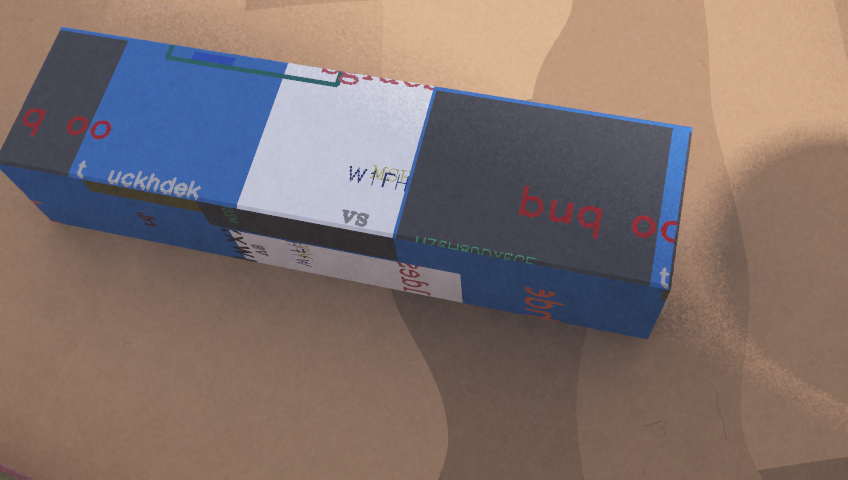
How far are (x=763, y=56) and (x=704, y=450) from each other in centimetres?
12.7

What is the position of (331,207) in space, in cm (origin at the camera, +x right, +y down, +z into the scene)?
(-2.3, -0.8, 23.0)

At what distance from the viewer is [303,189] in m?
0.23

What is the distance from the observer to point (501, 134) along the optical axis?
9.30 inches

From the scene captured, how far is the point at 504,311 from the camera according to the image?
255mm

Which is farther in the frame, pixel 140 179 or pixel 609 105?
pixel 609 105

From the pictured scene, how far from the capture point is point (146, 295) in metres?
0.26

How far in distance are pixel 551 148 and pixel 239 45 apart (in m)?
0.12

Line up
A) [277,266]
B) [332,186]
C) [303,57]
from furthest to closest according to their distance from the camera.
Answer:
[303,57], [277,266], [332,186]

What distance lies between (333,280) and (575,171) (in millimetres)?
78

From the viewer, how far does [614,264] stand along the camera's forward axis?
218 millimetres

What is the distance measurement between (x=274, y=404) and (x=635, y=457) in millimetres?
97

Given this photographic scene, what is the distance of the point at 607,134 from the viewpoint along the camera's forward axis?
234 mm

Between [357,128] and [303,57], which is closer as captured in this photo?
[357,128]

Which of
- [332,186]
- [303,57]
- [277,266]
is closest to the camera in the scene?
[332,186]

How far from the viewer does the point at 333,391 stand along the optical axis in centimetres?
24.8

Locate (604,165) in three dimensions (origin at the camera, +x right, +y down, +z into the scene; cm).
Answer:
(4.6, -1.9, 23.0)

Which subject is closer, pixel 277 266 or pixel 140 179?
pixel 140 179

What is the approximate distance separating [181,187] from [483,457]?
106 millimetres

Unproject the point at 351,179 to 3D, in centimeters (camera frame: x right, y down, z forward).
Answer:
(-1.9, -1.6, 23.4)

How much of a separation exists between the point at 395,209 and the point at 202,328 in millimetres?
71

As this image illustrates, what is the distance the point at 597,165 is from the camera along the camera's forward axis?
230 mm

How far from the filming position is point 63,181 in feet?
0.80
